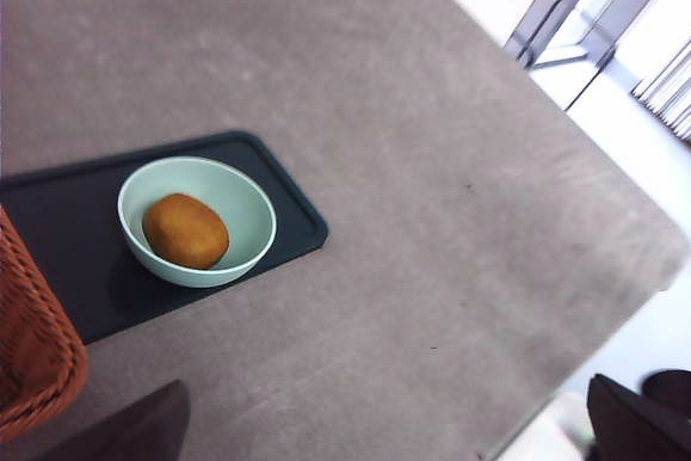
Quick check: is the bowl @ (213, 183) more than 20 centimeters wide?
No
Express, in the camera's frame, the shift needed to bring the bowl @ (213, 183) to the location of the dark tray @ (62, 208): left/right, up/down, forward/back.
Left by 11.3 centimeters; down by 2.6 centimeters; back by 3.5 centimeters
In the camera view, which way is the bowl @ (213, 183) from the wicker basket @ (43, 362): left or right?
Right
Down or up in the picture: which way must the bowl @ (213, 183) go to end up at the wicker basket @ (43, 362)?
Down
